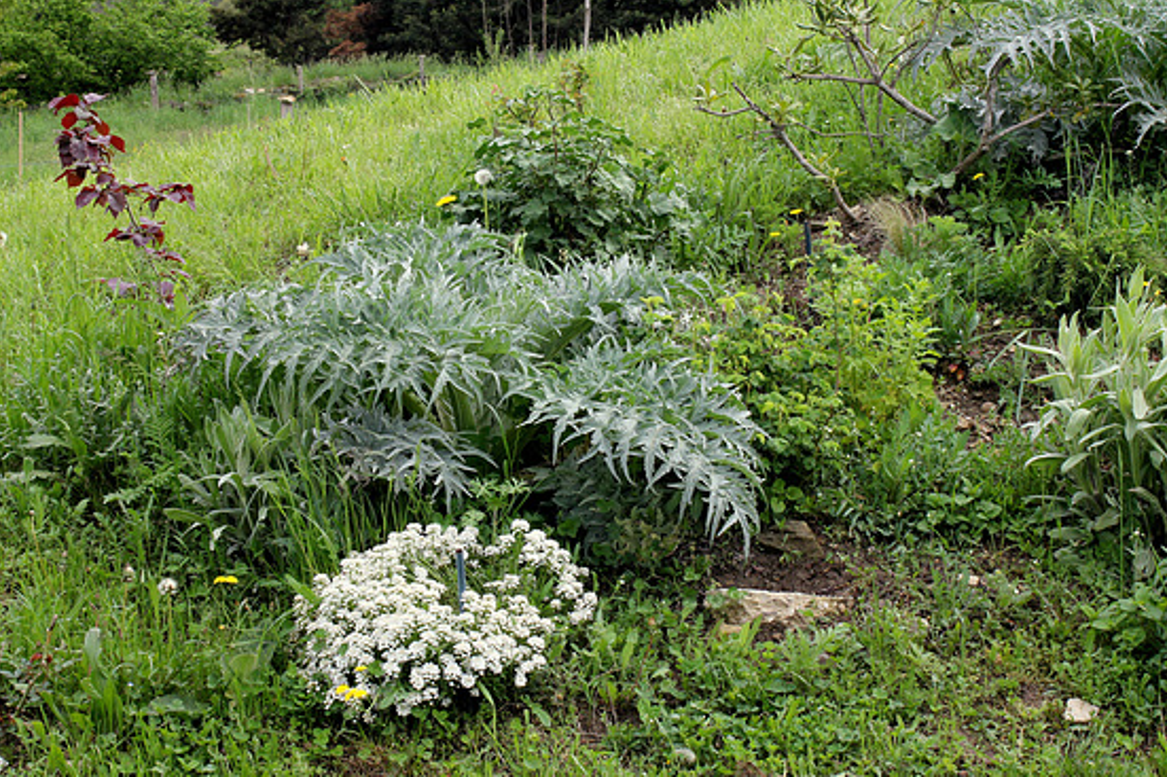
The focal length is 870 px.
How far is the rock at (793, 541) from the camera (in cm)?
303.1
